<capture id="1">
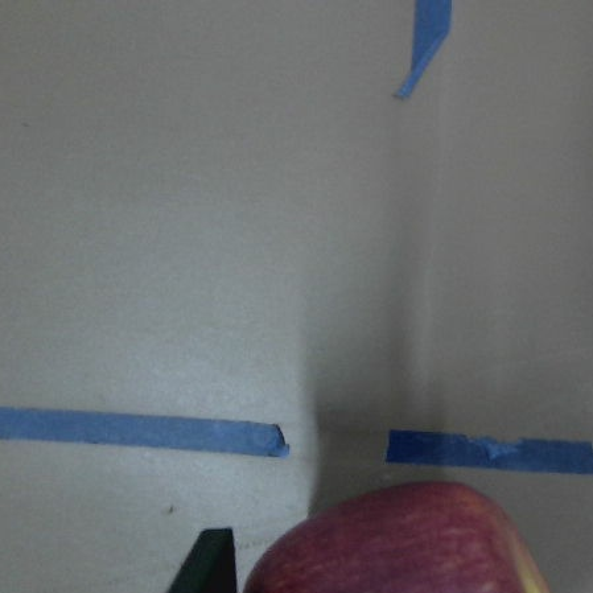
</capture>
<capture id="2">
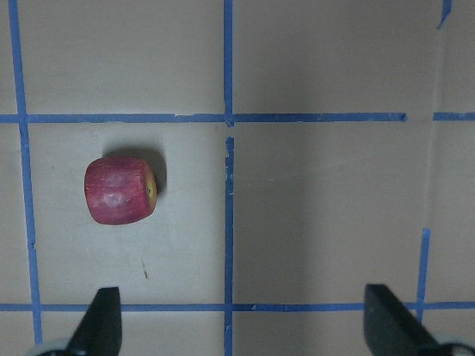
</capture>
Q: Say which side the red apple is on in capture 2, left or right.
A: left
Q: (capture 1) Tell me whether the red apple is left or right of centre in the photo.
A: right
